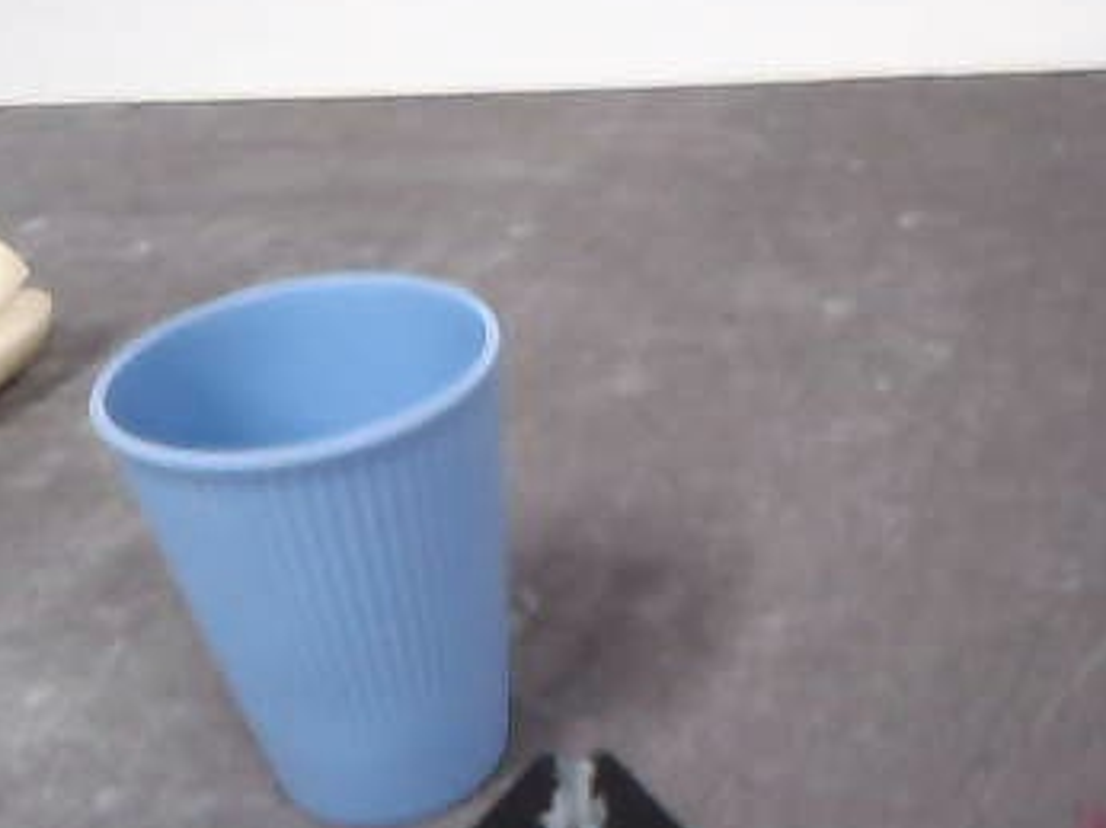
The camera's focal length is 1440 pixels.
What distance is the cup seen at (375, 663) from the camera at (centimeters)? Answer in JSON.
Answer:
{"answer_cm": 28.8}
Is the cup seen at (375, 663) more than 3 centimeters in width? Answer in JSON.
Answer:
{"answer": true}
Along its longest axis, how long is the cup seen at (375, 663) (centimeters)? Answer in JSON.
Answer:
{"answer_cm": 11.9}
